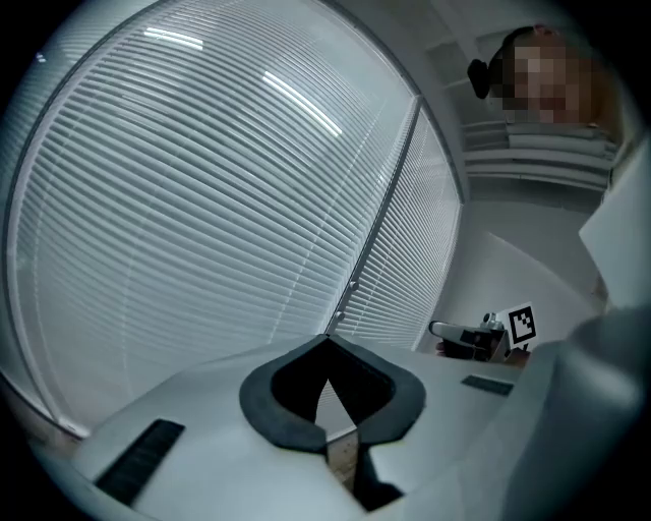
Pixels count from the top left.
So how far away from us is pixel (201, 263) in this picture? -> around 272 mm
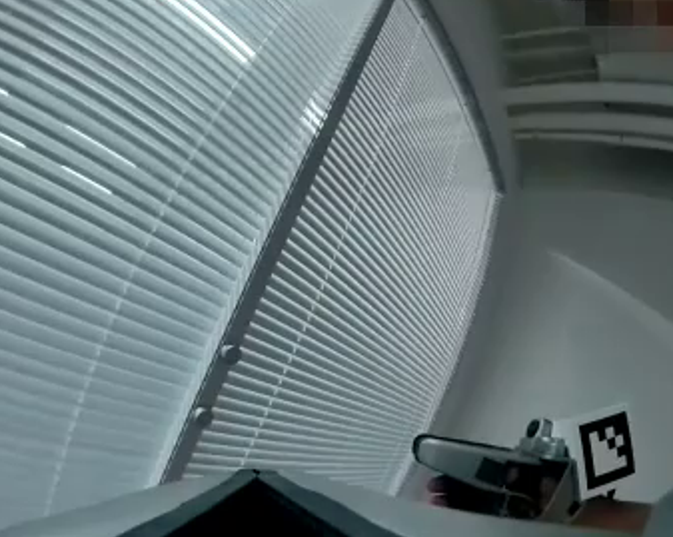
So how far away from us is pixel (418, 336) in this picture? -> around 1001 mm
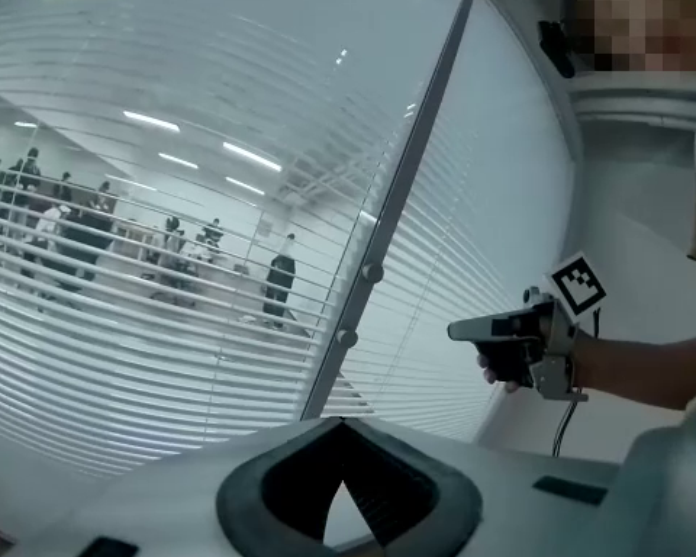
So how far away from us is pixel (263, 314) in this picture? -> around 305 mm
